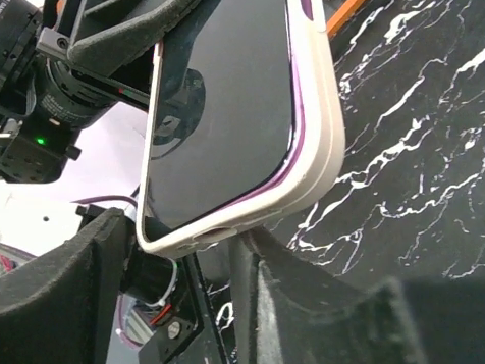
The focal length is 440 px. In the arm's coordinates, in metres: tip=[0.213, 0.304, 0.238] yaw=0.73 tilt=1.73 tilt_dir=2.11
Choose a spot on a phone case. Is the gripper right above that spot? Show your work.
Phone case: at (306, 183)
Going straight down, the gripper lands at: (174, 216)
Gap right in the picture: about 0.055 m
Gap up in the picture: about -0.042 m (as if seen from straight overhead; perspective puts the point's pixel above the landing spot)
Picture right, in the arm's axes = (cos(yaw), sin(yaw)) = (cos(0.73), sin(0.73)) = (0.745, 0.667)
Picture up, in the arm's axes = (-sin(yaw), cos(yaw)) = (-0.667, 0.745)
Move = gap right * picture right + gap up * picture up = 0.055 * (0.745, 0.667) + (-0.042) * (-0.667, 0.745) = (0.069, 0.005) m
New position = tip + move = (0.213, 0.304) + (0.069, 0.005) = (0.282, 0.309) m
Distance to move = sqrt(0.069^2 + 0.005^2) = 0.069 m
Lined up (within 0.02 m)? 0.069 >= 0.02, so no
